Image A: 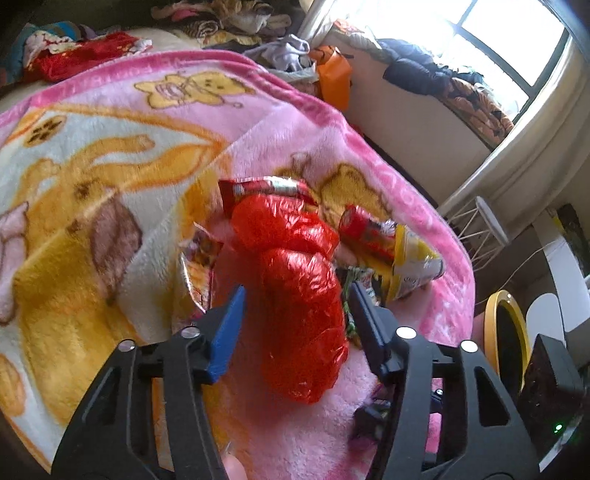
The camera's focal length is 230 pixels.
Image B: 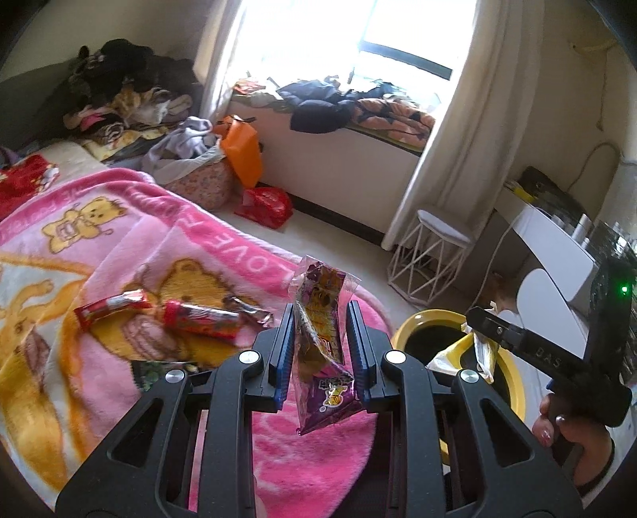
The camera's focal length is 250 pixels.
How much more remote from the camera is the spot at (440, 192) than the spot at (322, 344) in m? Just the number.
1.111
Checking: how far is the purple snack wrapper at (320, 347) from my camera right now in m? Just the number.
0.103
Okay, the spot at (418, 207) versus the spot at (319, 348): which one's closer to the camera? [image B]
spot at (319, 348)
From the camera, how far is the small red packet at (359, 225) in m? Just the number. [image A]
0.211
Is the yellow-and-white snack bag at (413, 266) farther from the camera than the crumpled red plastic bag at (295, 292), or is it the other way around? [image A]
yellow-and-white snack bag
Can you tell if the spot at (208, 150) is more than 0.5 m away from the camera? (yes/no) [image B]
yes
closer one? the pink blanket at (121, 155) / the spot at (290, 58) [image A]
pink blanket at (121, 155)
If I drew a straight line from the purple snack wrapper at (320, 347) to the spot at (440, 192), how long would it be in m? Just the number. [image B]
1.360
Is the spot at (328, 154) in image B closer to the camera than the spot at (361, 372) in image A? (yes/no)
no
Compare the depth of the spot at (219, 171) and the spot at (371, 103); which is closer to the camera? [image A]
spot at (219, 171)
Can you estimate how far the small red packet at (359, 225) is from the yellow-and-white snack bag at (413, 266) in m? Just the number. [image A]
0.066
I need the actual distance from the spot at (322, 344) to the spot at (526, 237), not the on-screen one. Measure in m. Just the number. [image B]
1.031
